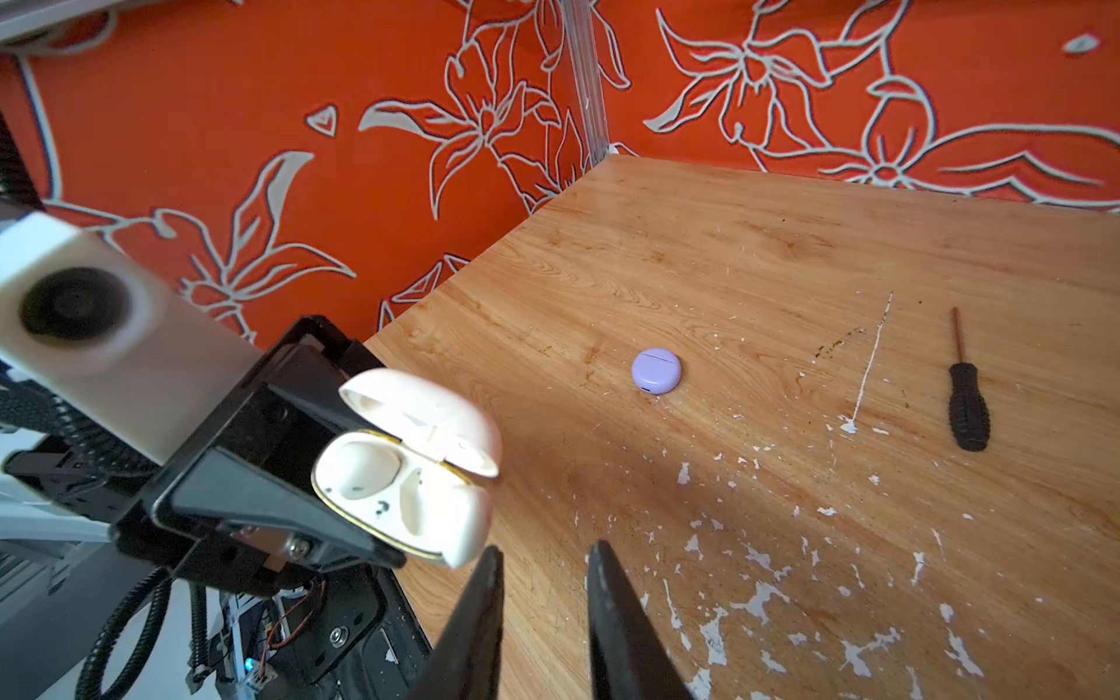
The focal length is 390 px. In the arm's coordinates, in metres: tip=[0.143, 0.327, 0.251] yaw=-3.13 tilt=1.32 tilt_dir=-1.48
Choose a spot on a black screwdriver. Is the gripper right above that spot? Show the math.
Black screwdriver: at (967, 400)
Where the gripper would land: below the image
Error right in the image ≈ 0.273 m
Error up in the image ≈ 0.158 m
Image right, in the arm's axes = (cos(yaw), sin(yaw)) = (cos(-3.13), sin(-3.13)) = (-1.000, -0.012)
Image up, in the arm's axes = (-sin(yaw), cos(yaw)) = (0.012, -1.000)
Move = error right · image right + error up · image up = 0.273 · (-1.000, -0.012) + 0.158 · (0.012, -1.000) = (-0.271, -0.161) m
Goal = tip + move = (0.143, 0.327) + (-0.271, -0.161) = (-0.128, 0.166) m
Distance to move = √((-0.271)² + (-0.161)²) = 0.315 m
Lined up (within 0.02 m)? 0.315 ≥ 0.02, so no
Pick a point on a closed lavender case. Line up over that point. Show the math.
Closed lavender case: at (657, 371)
Where the gripper would land: below the image
Error right in the image ≈ 0.053 m
Error up in the image ≈ 0.237 m
Image right, in the arm's axes = (cos(yaw), sin(yaw)) = (cos(-3.13), sin(-3.13)) = (-1.000, -0.012)
Image up, in the arm's axes = (-sin(yaw), cos(yaw)) = (0.012, -1.000)
Move = error right · image right + error up · image up = 0.053 · (-1.000, -0.012) + 0.237 · (0.012, -1.000) = (-0.050, -0.238) m
Goal = tip + move = (0.143, 0.327) + (-0.050, -0.238) = (0.093, 0.089) m
Distance to move = √((-0.050)² + (-0.238)²) = 0.243 m
Lined up before moving (within 0.02 m)? 0.243 ≥ 0.02, so no
